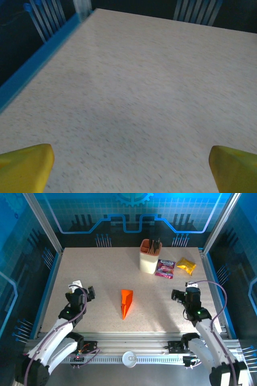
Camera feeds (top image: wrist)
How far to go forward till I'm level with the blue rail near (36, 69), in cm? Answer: ~30.7 centimeters
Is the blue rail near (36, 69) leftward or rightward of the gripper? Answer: left
